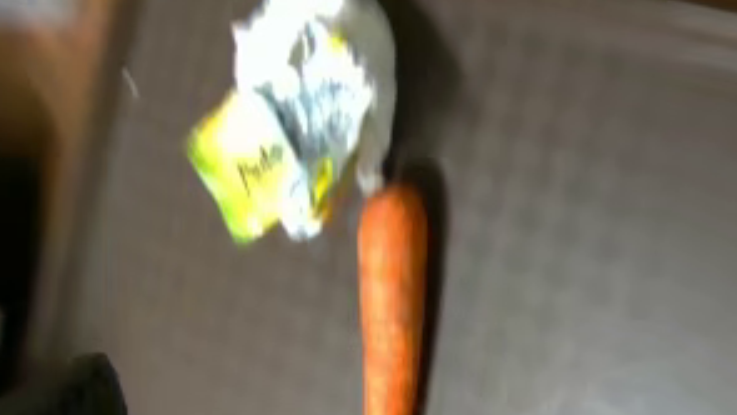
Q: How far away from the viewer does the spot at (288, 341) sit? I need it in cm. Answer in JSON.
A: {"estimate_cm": 40.2}
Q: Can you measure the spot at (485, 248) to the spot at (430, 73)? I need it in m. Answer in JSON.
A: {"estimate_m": 0.080}
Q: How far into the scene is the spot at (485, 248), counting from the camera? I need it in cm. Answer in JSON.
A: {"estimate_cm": 34.1}
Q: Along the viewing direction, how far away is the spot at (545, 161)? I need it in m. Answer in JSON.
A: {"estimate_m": 0.324}
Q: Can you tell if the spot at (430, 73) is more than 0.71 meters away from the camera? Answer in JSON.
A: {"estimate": false}
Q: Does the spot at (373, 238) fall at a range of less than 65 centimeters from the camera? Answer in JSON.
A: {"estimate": true}
